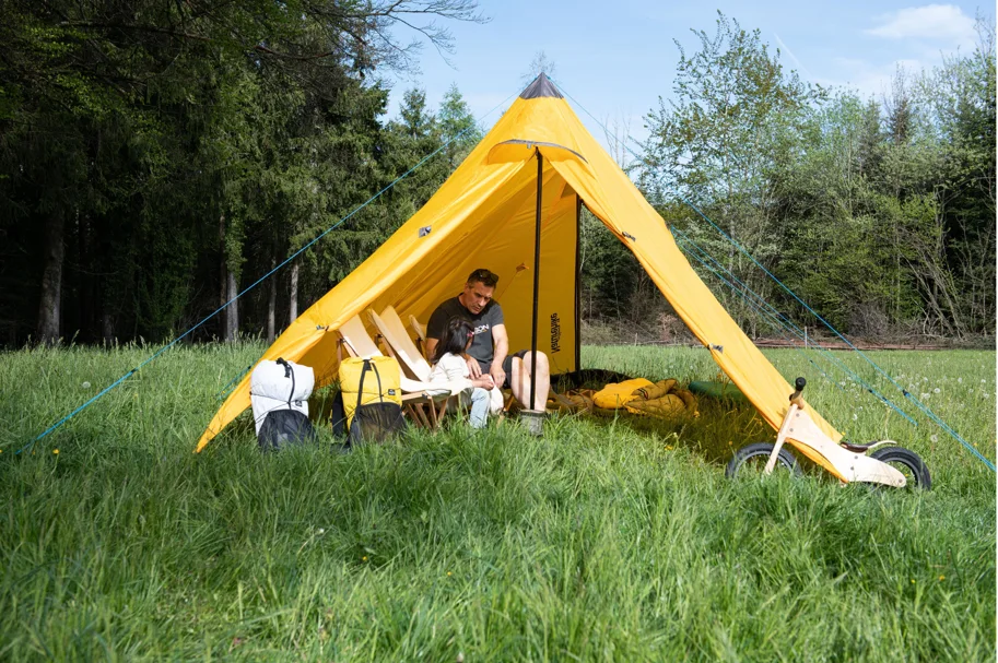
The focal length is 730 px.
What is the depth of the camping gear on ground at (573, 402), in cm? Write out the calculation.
Edges: (546, 402), (593, 402)
Actual size: about 33.9 cm
Size in pixels = 593 - 546 = 47 px
Depth = focal length * actual size / size in pixels = 730 * 33.9 / 47 = 526.5 cm
